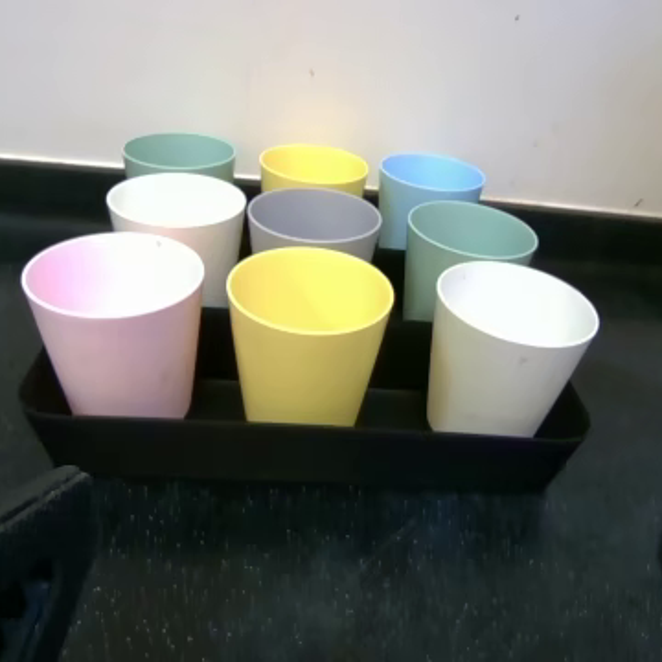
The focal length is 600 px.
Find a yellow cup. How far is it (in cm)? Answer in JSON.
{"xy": [309, 293], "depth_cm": 31.6}
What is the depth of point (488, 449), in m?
0.28
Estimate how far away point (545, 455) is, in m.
0.28
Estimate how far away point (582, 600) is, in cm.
25.9
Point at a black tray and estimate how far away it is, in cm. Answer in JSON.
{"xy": [387, 451], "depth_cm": 27.8}
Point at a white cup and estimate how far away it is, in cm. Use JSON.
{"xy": [513, 315], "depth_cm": 31.9}
